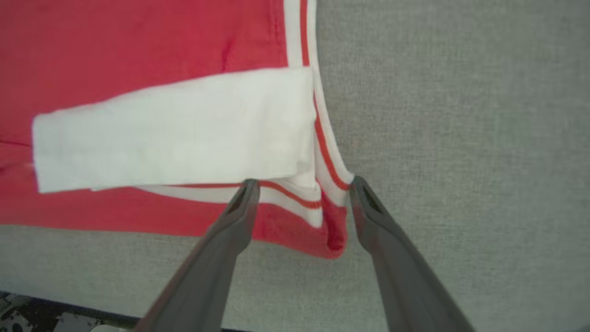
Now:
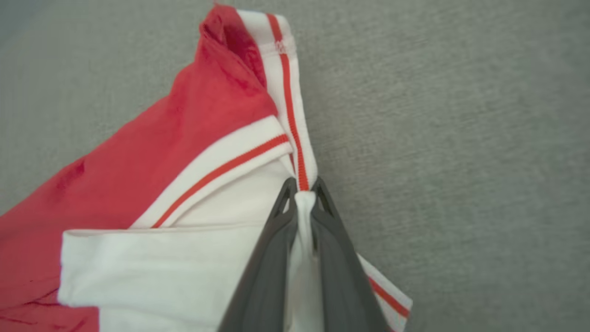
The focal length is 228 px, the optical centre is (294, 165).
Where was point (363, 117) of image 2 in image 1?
[465, 26]
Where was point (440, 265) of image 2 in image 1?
[478, 168]
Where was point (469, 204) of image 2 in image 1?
[516, 128]
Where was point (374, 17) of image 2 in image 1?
out of view
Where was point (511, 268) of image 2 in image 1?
[523, 184]
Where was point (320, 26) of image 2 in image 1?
out of view
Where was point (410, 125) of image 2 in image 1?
[499, 49]
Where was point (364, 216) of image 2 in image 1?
[437, 113]
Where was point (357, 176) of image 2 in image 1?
[443, 76]
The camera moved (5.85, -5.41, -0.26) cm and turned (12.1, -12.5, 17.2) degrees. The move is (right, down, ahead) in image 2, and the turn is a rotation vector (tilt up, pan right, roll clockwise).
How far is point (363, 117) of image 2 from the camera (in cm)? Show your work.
Match in image 1: (465, 26)
Lens distortion: too large to triangulate
Depth ≈ 11.6 cm
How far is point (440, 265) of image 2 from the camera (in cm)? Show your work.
Match in image 1: (478, 168)
Lens distortion: small
With the camera's turn undone = (478, 168) rotated by (-12.1, 12.5, -17.2) degrees = (577, 146)
Disparity in x = 577 − 440 = 137 px
Pixels from centre = 577 − 294 = 283 px
Depth = (focal length × move right − pixels from centre × move ahead) ÷ disparity = (228 × 5.85 − 283 × (-0.26)) ÷ 137 = (1333.8 − (-73.58)) ÷ 137 = 1407.38 ÷ 137 = 10.3 cm
